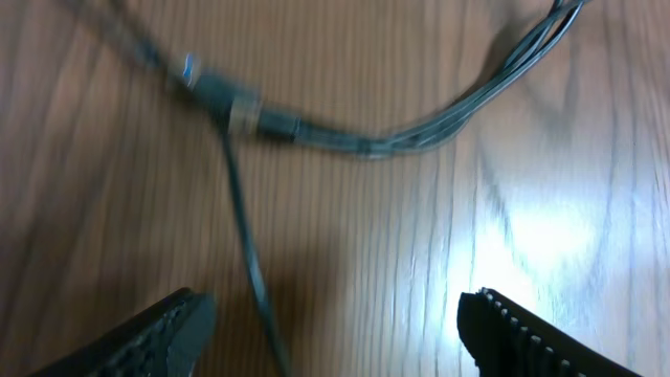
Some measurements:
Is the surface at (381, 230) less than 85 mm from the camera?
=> no
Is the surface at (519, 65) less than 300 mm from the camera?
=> yes
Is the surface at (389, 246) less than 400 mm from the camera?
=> yes
